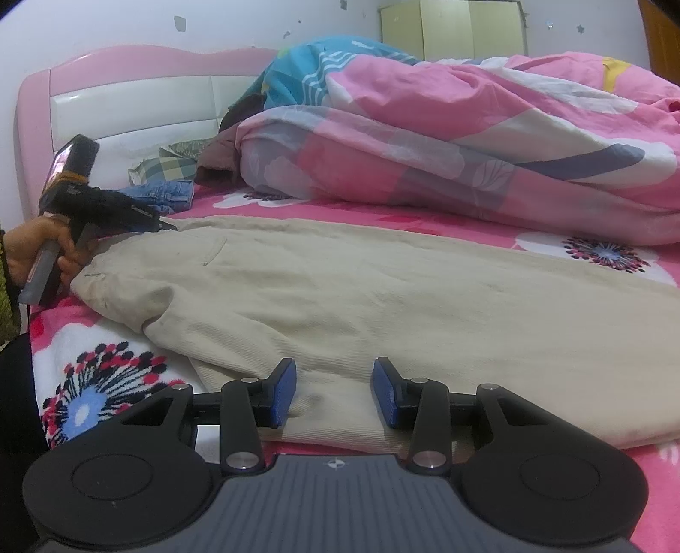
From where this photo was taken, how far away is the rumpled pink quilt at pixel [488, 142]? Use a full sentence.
The camera sees the rumpled pink quilt at pixel [488, 142] at a depth of 0.352 meters.
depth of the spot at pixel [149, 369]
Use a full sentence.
Judging by eye, the spot at pixel [149, 369] is 0.160 meters from the camera.
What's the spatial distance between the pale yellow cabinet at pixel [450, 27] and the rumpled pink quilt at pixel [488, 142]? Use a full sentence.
The estimated distance from the rumpled pink quilt at pixel [488, 142] to the pale yellow cabinet at pixel [450, 27] is 2.113 meters.
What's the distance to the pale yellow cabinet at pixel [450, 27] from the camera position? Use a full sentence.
Judging by eye, the pale yellow cabinet at pixel [450, 27] is 1.634 meters from the camera.
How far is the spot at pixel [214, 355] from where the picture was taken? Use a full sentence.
Looking through the camera, the spot at pixel [214, 355] is about 0.137 meters away.
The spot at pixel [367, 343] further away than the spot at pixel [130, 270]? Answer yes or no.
No
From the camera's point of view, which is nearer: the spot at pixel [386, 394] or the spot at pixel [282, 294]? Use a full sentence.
Looking at the spot at pixel [386, 394] and the spot at pixel [282, 294], what sits nearer the lens is the spot at pixel [386, 394].
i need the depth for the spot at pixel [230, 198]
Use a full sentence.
The distance from the camera to the spot at pixel [230, 198] comes out to 0.642 meters.
